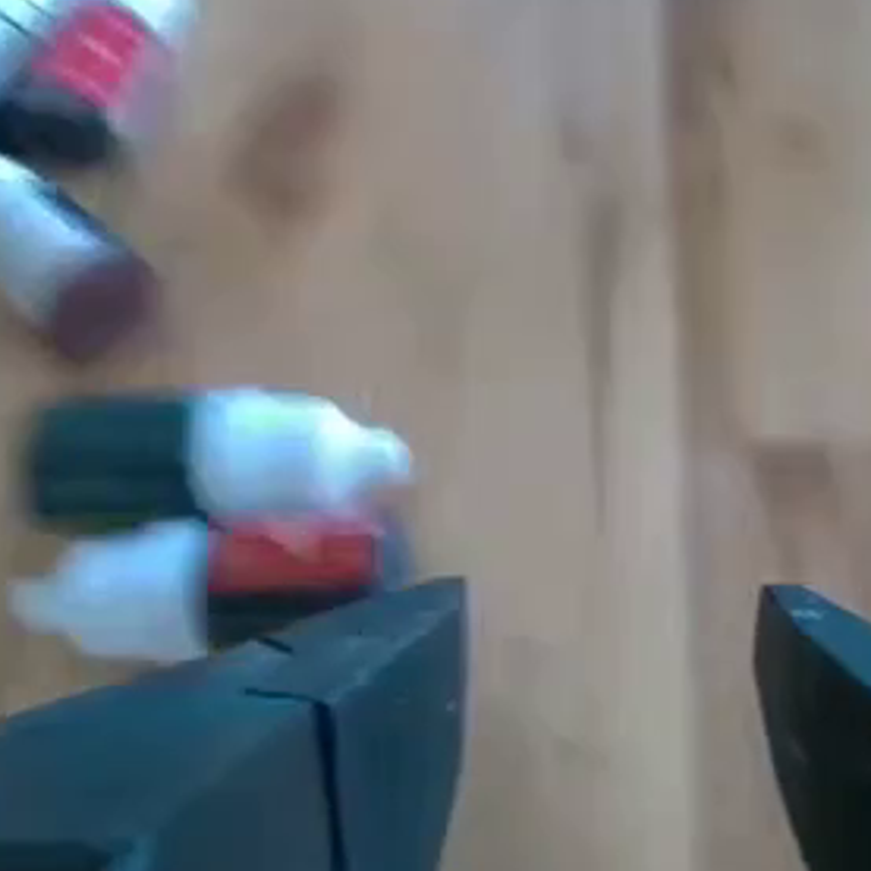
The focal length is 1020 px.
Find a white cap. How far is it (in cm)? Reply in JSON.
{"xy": [121, 599], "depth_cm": 12.7}
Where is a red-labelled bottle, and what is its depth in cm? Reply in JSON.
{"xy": [102, 70], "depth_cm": 16.5}
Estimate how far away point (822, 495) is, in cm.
14.1
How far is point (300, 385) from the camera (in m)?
0.15
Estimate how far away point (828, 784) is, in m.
0.09
